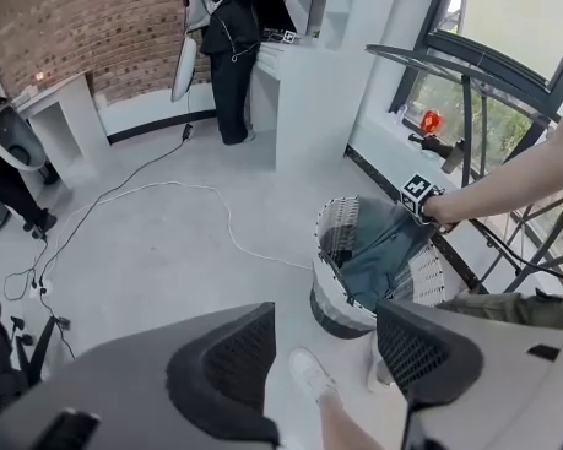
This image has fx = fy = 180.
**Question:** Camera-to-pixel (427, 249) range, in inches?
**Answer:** approximately 17.3 in

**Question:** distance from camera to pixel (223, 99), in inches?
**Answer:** approximately 43.9 in

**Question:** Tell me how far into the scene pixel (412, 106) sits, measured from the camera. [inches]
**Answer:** approximately 40.6 in

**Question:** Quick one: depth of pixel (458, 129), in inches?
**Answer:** approximately 31.2 in

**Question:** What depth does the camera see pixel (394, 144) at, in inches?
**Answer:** approximately 38.1 in

